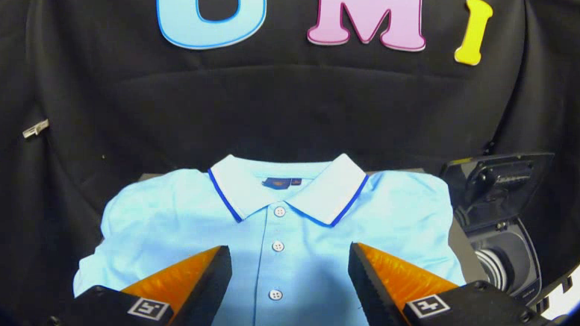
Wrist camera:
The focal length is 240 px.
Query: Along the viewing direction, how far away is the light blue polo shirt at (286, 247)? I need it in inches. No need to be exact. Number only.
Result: 7
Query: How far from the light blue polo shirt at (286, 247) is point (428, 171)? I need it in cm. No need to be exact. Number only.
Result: 95
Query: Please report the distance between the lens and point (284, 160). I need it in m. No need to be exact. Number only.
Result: 0.81
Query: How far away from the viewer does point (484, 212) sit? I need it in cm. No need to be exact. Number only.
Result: 39
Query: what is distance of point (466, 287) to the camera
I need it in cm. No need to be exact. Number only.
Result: 7
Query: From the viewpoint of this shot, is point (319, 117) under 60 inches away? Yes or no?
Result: yes
